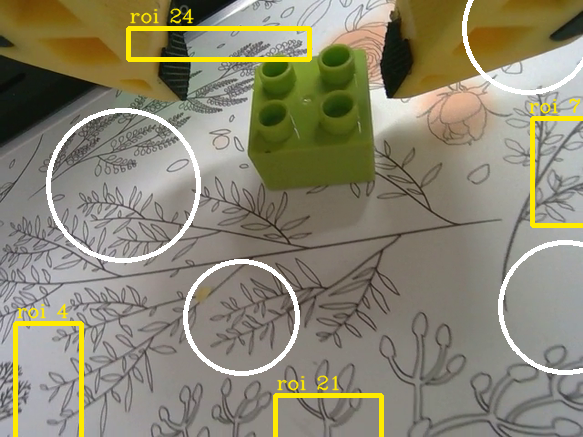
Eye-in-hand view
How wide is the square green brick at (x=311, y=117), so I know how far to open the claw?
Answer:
3.1 cm
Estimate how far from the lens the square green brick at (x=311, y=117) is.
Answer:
8.9 cm
